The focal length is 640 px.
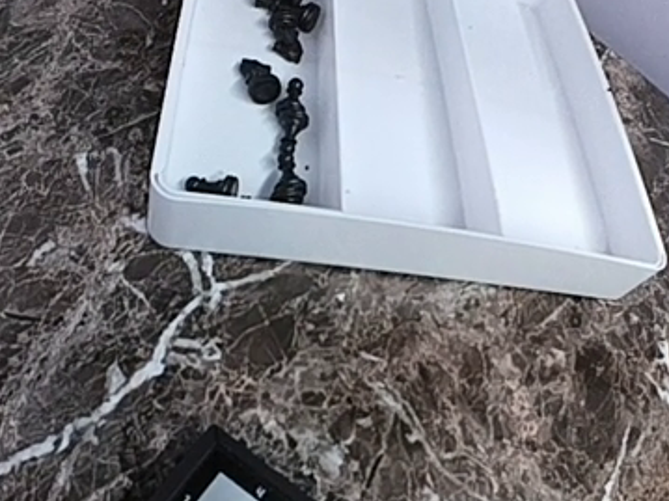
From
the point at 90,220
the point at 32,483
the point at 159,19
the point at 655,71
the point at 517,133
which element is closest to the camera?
the point at 32,483

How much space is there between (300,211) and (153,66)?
0.141 m

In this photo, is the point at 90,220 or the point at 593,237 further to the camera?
the point at 593,237

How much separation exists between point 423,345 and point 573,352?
0.288ft

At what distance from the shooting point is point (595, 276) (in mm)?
310

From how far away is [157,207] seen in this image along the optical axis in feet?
0.860

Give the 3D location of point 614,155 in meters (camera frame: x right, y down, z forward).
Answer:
(0.171, -0.062, 0.367)

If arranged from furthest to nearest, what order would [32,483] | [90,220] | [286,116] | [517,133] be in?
[517,133], [286,116], [90,220], [32,483]

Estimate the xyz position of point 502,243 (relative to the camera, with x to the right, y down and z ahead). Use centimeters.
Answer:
(7.7, -0.4, 28.7)

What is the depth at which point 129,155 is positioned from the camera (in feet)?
0.994

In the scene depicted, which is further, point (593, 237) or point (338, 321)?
point (593, 237)

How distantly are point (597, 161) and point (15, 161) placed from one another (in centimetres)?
33.3

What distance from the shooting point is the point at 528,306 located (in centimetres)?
32.6

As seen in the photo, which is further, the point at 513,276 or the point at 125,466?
the point at 513,276

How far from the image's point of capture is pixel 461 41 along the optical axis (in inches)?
15.28

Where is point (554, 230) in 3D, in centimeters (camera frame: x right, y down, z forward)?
(12.6, -1.3, 35.5)

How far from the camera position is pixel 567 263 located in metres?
0.299

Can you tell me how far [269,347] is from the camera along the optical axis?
27.4cm

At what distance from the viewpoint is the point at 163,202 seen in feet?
0.845

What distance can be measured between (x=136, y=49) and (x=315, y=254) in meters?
0.162

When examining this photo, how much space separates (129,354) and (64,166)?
0.102m

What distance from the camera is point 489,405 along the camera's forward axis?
0.290 meters

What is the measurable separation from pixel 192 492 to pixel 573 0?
421 millimetres
